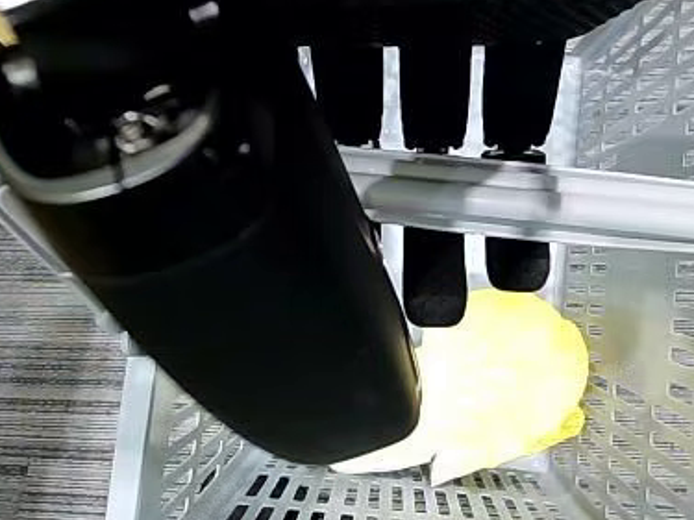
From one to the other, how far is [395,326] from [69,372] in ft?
2.372

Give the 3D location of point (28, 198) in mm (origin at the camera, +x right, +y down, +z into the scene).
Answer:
(-32, -6, 59)

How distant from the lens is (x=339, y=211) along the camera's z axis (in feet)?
0.249

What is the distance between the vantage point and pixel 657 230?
0.095 metres

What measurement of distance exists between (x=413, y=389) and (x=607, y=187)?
0.177 ft

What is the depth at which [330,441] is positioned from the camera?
10.8 cm

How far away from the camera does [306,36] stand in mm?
68

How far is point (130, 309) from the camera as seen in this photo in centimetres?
7.1

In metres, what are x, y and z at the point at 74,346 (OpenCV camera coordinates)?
(-0.335, 0.106, 0.734)

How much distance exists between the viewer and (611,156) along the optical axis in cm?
34.3

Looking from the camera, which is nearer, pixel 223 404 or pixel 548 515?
pixel 223 404

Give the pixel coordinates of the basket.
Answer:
(674, 326)

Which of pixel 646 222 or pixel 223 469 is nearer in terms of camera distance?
pixel 646 222

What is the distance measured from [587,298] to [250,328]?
33.3 centimetres

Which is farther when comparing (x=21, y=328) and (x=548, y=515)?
(x=21, y=328)

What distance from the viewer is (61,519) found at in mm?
657

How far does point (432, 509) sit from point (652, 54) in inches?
11.31

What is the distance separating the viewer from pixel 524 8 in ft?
0.200
